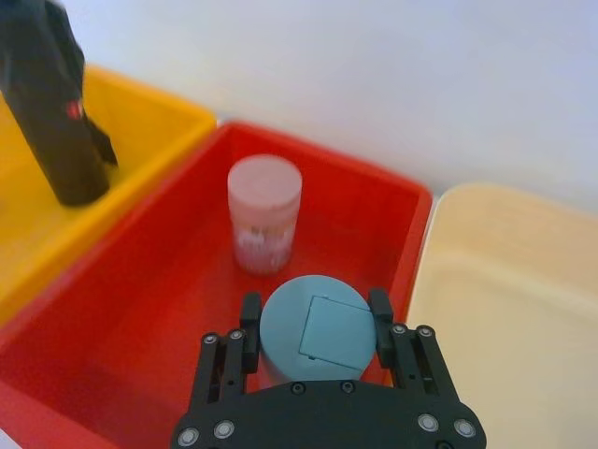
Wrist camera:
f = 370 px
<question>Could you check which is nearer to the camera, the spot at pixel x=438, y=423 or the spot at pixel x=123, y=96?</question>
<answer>spot at pixel x=438, y=423</answer>
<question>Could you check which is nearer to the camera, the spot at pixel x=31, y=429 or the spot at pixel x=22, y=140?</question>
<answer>spot at pixel x=31, y=429</answer>
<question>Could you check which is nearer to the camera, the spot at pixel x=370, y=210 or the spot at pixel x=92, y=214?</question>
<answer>spot at pixel x=92, y=214</answer>
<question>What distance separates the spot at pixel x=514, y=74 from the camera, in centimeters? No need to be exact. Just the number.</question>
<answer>29</answer>
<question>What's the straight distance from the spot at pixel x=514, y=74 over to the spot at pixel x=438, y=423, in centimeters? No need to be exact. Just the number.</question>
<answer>30</answer>
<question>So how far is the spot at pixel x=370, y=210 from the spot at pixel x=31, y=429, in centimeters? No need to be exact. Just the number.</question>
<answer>25</answer>
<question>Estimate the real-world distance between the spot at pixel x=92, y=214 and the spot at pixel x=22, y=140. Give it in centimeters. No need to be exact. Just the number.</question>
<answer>17</answer>
